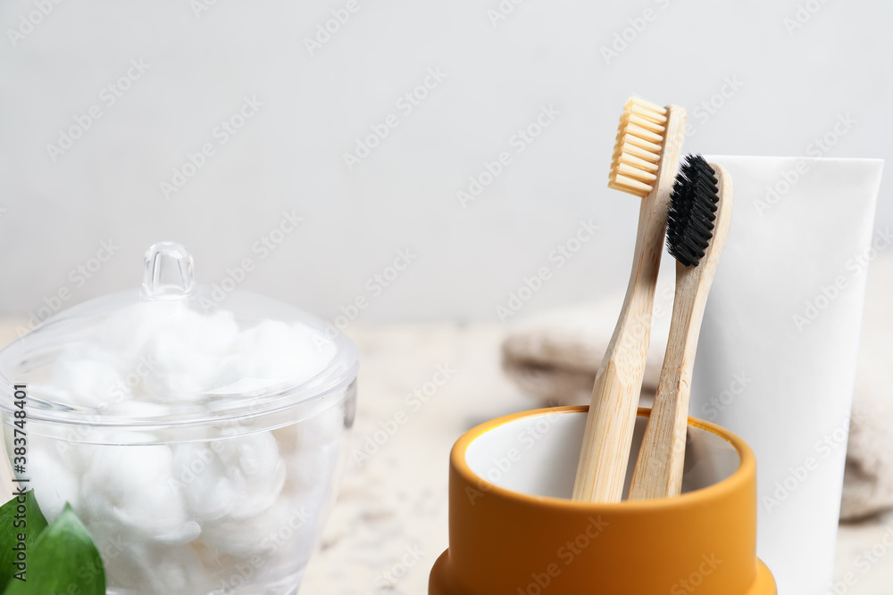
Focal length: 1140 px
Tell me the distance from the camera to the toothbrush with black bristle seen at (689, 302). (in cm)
Around 32 centimetres.
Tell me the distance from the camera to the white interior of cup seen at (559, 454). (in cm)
Around 33 centimetres.
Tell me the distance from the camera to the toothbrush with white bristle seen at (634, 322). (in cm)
Around 32 centimetres.
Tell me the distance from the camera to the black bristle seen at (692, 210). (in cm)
Around 31 centimetres.
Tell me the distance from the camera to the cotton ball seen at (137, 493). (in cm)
Around 31 centimetres.
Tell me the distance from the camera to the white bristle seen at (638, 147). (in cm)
Around 32 centimetres.
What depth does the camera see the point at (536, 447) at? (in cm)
About 33 centimetres from the camera.
